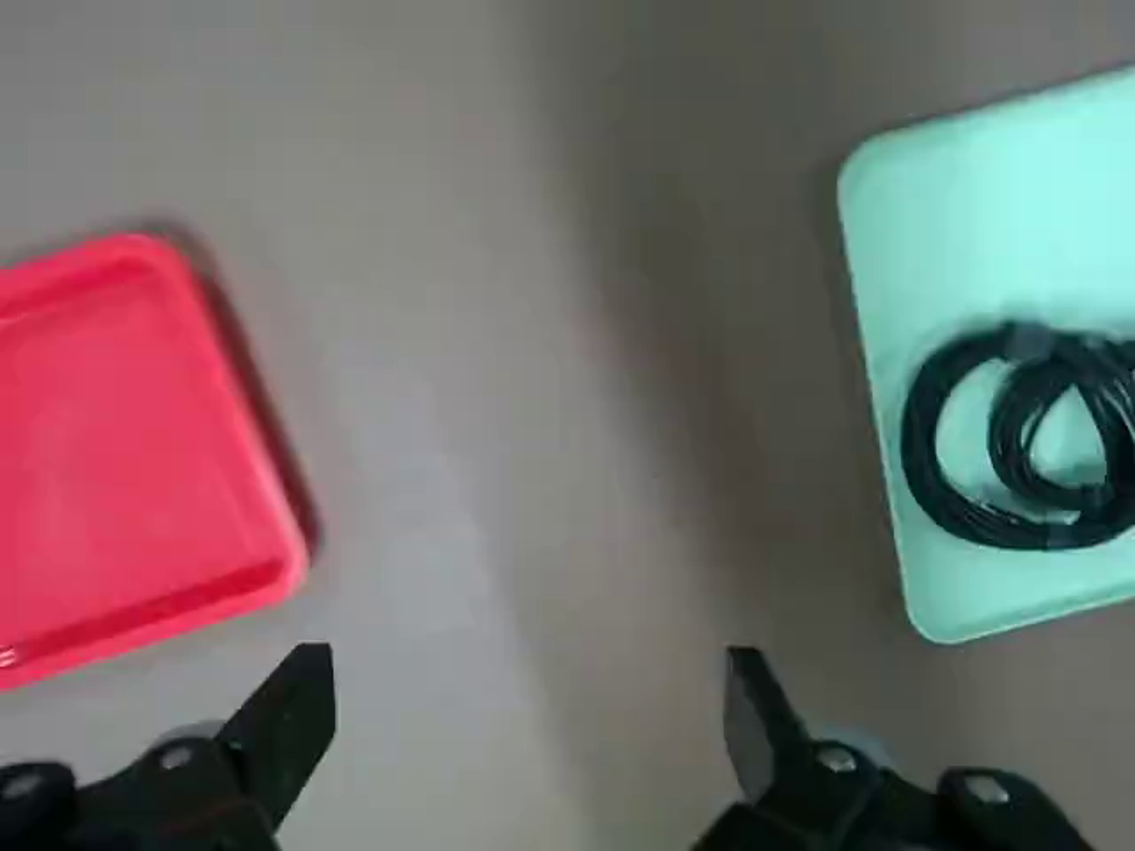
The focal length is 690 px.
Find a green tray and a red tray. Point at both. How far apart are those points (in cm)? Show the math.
Green tray: pixel (986, 217), depth ≈ 46.8 cm
Red tray: pixel (148, 522), depth ≈ 48.9 cm
Difference across the image ≈ 62.5 cm
Depth difference = 48.9 - 46.8 = 2.1 cm
Total distance = √(difference across the image² + depth difference²) = √(62.5² + 2.1²) = 62.5 cm
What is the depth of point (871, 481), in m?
0.505
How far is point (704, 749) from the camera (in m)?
0.543
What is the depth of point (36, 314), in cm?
45.5
